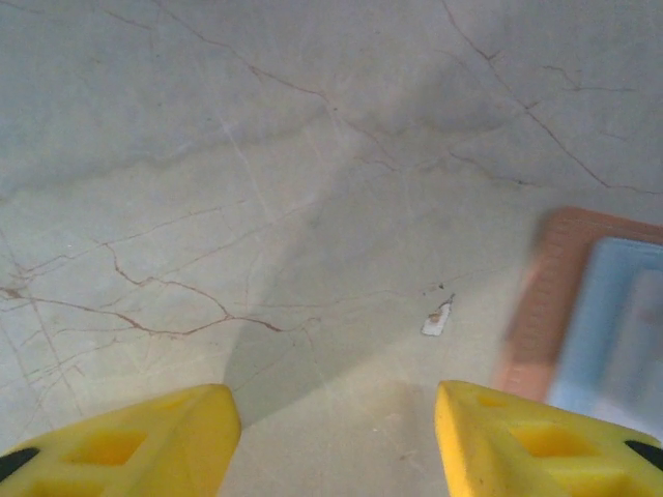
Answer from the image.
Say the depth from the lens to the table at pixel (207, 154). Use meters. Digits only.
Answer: 0.081
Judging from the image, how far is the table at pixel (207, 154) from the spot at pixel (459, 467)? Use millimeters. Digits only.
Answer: 80
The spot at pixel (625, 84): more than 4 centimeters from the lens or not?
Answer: Yes.
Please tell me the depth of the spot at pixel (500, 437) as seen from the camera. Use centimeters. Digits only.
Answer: 6.5
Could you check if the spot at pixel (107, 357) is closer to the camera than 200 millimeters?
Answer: Yes.
